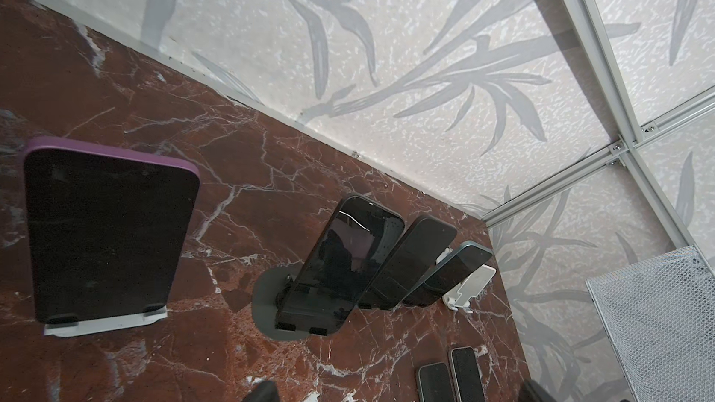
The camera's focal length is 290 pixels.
Is the gripper's horizontal pixel coordinate larger or smaller than the purple-edged phone located at x=111, y=199's, when x is measured from the right edge of the camera image? smaller
To hold on to the purple-edged phone located at x=111, y=199 for as long as possible while panning, which way should the camera go, right or left? left
Suppose a robot drags the white stand located at x=142, y=318 a little to the left. Relative to the image, is that toward the centre or away from the centre? away from the centre
With the least rotation, the arm should get the white stand located at x=142, y=318 off the edge of the image. Should the camera yaw right or left? right
